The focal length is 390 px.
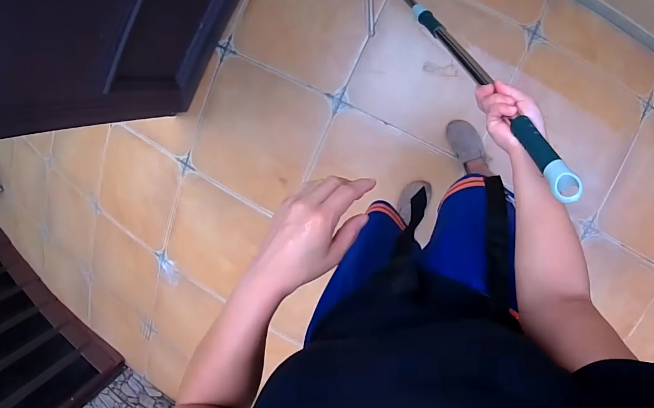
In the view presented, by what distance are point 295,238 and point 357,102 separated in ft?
3.30

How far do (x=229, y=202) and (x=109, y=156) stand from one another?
0.74 meters

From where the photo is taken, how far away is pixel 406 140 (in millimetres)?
1257

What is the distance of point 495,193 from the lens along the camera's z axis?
0.57 metres

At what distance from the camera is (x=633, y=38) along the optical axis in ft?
2.98

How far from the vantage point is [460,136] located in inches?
45.61

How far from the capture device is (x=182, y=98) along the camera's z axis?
134.7cm

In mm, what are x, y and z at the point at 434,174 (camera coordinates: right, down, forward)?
(357, -95, 1249)

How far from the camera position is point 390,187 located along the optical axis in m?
1.30

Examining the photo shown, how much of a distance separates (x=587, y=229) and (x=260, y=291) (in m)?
1.23

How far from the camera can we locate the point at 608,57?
94.8cm

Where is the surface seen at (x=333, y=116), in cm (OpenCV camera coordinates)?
(2.2, -30.1, 130.6)

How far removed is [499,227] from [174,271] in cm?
150.7

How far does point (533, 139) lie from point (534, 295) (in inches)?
7.32

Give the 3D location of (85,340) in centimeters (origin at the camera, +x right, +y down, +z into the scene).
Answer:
(-153.4, 89.2, 197.6)

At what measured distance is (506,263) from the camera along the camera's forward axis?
0.44 metres

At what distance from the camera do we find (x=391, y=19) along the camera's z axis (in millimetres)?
1162
